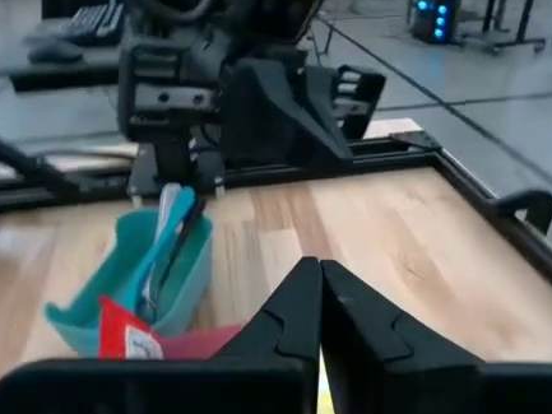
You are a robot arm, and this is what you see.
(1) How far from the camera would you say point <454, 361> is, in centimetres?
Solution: 5.6 centimetres.
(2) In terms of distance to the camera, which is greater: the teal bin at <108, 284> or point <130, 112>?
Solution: The teal bin at <108, 284>.
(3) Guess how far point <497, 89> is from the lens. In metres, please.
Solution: 3.521 metres.
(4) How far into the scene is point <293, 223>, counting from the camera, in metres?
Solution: 0.505 metres.
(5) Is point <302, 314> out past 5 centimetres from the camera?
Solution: Yes.
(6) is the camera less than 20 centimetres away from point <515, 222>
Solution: No.
